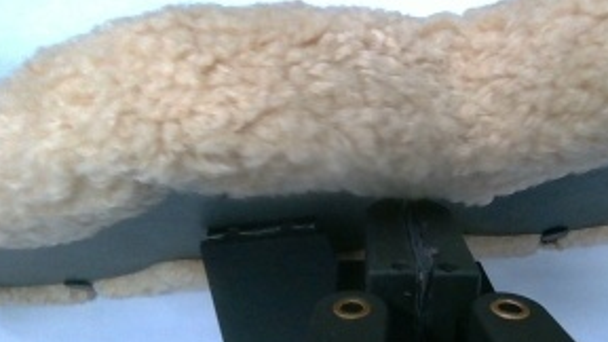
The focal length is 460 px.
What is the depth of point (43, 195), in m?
0.080
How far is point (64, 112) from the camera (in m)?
0.075
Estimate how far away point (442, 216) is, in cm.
9.6
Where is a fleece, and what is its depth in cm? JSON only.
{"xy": [292, 98], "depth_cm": 7.5}
